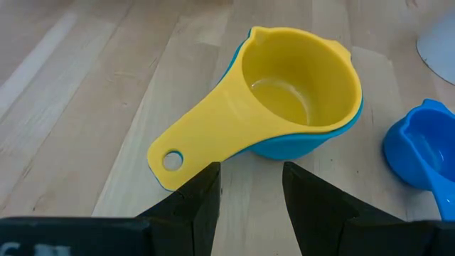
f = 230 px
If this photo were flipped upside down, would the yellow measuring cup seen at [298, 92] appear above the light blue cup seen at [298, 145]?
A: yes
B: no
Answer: B: no
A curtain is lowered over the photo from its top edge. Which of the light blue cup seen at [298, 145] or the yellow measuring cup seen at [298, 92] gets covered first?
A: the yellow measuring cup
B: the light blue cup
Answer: A: the yellow measuring cup
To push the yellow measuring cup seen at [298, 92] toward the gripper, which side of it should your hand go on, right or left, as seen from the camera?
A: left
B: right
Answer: B: right
